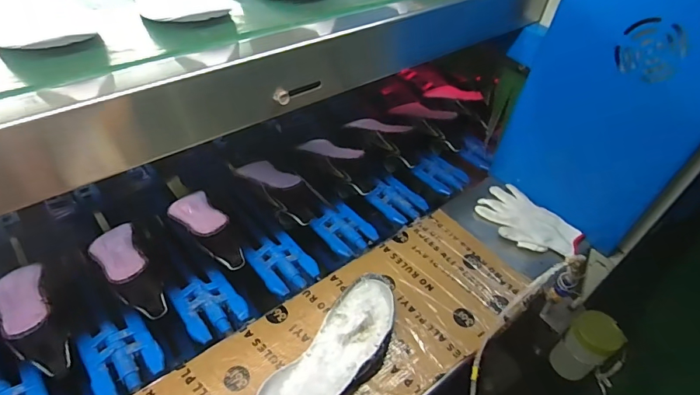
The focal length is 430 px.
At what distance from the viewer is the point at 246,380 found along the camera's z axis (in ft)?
1.892

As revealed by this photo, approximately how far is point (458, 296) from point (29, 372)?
0.638m

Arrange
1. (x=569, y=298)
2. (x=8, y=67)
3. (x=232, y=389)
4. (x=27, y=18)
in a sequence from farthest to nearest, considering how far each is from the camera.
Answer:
(x=569, y=298) > (x=232, y=389) > (x=27, y=18) > (x=8, y=67)

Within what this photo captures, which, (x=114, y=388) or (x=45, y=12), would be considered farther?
(x=114, y=388)

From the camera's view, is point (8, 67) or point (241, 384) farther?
point (241, 384)

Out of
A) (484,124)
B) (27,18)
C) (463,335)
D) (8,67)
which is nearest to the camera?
(8,67)

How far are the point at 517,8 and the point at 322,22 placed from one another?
1.350ft

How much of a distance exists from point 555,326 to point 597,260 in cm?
16.9

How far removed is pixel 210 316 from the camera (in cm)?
67.5

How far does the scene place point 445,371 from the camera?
61.3 centimetres

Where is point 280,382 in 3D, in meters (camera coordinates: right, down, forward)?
(-0.088, 0.236, 0.549)

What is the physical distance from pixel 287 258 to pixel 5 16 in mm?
501

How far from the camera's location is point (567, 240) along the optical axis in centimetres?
79.1

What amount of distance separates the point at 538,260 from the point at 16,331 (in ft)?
2.621

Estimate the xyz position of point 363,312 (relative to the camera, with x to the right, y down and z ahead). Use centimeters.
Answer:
(1.9, 15.9, 59.9)

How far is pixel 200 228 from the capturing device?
0.687 meters

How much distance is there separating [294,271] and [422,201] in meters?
0.309

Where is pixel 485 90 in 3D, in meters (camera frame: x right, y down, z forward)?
(0.296, -0.233, 0.951)

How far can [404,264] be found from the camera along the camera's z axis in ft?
2.422

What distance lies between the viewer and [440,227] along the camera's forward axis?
0.800m

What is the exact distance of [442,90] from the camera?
115.1cm

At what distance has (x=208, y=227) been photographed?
0.684 metres

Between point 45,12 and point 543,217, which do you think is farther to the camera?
point 543,217
